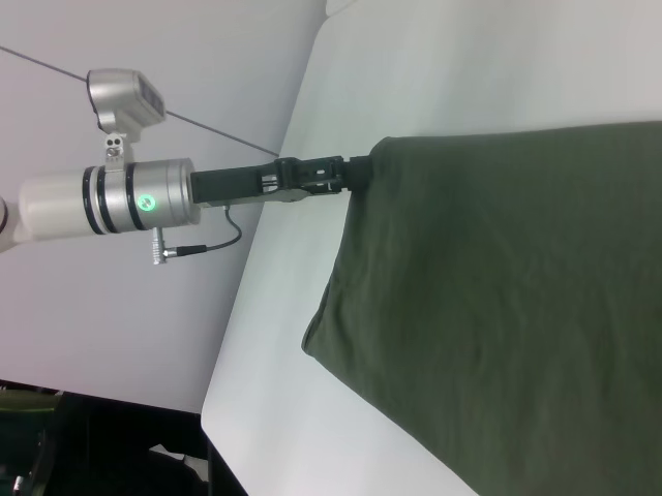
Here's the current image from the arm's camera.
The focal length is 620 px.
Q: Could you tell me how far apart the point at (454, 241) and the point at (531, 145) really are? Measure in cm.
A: 8.8 centimeters
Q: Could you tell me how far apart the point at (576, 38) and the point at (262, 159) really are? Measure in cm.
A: 59.2 centimeters
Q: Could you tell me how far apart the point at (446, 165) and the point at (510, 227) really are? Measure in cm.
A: 10.2 centimeters
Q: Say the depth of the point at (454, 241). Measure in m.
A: 0.465 meters
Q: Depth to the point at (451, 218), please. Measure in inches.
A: 18.8 inches
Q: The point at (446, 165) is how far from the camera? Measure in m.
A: 0.501 meters
